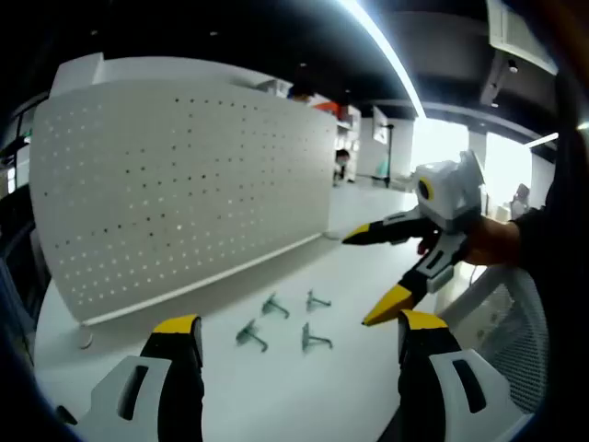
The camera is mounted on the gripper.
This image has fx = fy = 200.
The z-distance from the camera to point (x=229, y=346) is 22.1 centimeters.
Relative to the camera, point (x=376, y=181) sits at a depth of 201.9 centimeters.
Relative to the camera, point (x=224, y=224) is deeper than point (x=158, y=137) by 13.5 centimeters.
Subtracting the depth of point (x=286, y=362) from that of point (x=436, y=110) gives 317.2 centimeters.
Relative to the camera, point (x=350, y=74) sits at a depth of 275.0 centimeters.
